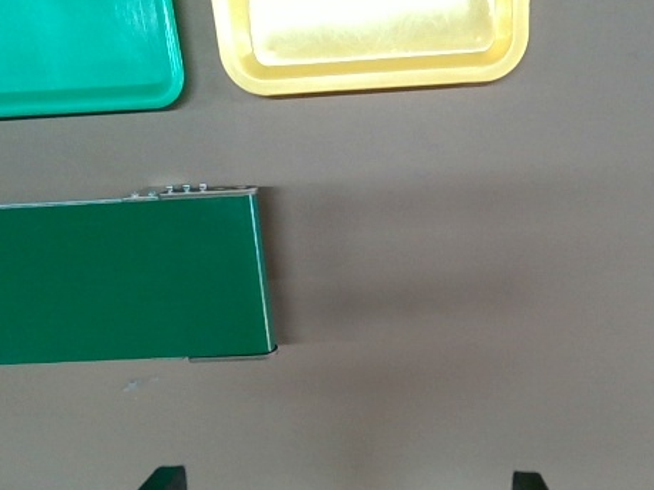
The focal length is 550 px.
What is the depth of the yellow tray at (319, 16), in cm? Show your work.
Physical size ≈ 26.4 cm
Opposite edges: (215, 17), (527, 17)
Size in the image = 527 - 215 = 312 px
Depth = focal length × physical size / size in the image = 550 × 26.4 / 312 = 46.5 cm
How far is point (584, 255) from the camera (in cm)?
56.1
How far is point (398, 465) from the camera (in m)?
0.646
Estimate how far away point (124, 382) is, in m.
0.608
